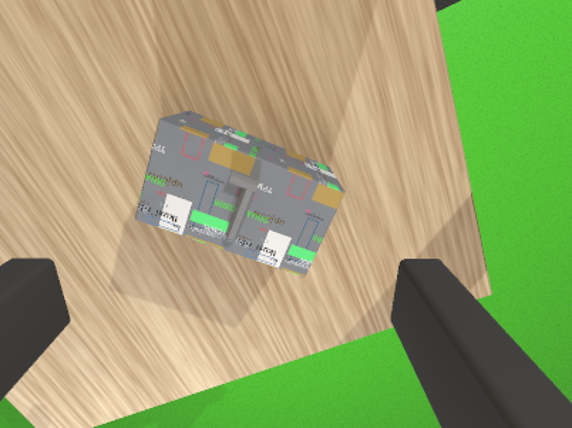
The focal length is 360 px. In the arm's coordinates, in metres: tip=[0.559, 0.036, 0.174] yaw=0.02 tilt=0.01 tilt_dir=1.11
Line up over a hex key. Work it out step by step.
Hex key: at (242, 204)
Where the gripper would land: (254, 189)
Offset right in the picture: about -0.007 m
Offset up in the picture: about -0.009 m
Picture right, in the arm's axes = (cos(yaw), sin(yaw)) = (cos(0.02), sin(0.02)) = (1.000, 0.020)
Picture up, in the arm's axes = (-sin(yaw), cos(yaw)) = (-0.020, 1.000)
Move = offset right * picture right + offset up * picture up = -0.007 * (1.000, 0.020) + (-0.009) * (-0.020, 1.000) = (-0.007, -0.009) m
New position = tip + move = (0.559, 0.036) + (-0.007, -0.009) = (0.552, 0.027) m
Length of the move = sqrt((-0.007)^2 + (-0.009)^2) = 0.011 m
Already lined up (within 0.02 m)? 0.011 < 0.02, so yes
